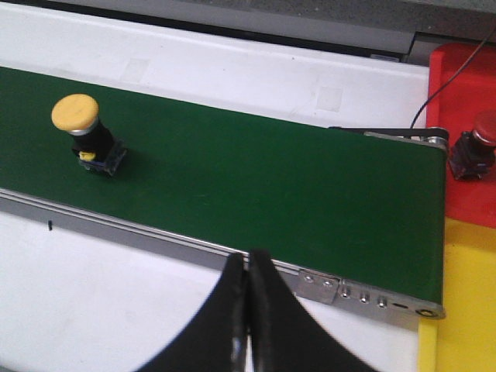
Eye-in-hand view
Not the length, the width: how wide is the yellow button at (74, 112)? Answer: 37 mm.
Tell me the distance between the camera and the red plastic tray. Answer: 485 mm.
